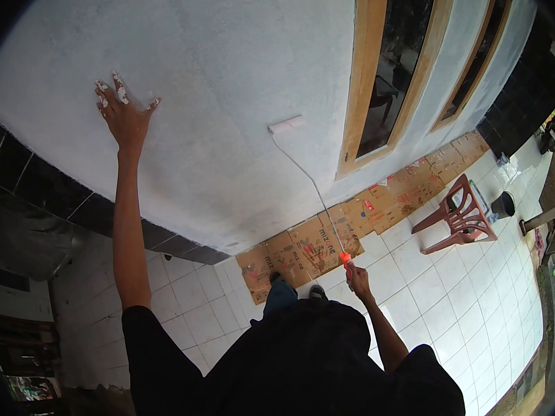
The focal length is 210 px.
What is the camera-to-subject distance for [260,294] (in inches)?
59.43

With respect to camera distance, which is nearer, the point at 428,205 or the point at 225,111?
the point at 225,111

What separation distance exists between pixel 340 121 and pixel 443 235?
60.80 inches

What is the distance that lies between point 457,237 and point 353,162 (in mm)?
915

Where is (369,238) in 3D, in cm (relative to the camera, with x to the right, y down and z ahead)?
(70.3, 23.3, 150.9)

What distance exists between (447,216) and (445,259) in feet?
1.979

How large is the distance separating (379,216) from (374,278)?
49.8 cm

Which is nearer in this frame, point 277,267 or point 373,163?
point 373,163

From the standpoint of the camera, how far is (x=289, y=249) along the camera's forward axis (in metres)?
1.600

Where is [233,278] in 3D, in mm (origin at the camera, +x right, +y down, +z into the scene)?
(-347, 554, 1599)

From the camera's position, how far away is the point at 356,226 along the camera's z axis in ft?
5.169

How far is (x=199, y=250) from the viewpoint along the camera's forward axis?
129.2 cm

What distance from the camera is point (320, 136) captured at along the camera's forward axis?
76.2 cm

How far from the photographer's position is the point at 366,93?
633mm

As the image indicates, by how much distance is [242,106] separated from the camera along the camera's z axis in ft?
1.651

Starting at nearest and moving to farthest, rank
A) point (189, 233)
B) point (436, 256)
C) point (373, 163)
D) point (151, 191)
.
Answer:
point (151, 191), point (189, 233), point (373, 163), point (436, 256)

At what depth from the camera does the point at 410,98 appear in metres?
0.753

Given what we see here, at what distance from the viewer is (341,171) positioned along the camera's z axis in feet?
3.737

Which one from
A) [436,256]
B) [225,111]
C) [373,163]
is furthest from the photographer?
[436,256]

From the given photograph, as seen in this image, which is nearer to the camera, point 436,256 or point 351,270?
point 351,270

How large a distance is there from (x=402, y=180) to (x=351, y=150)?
1009 millimetres

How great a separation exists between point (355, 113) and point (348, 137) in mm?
148

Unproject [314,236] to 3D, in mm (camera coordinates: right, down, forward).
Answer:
(285, 213, 1602)
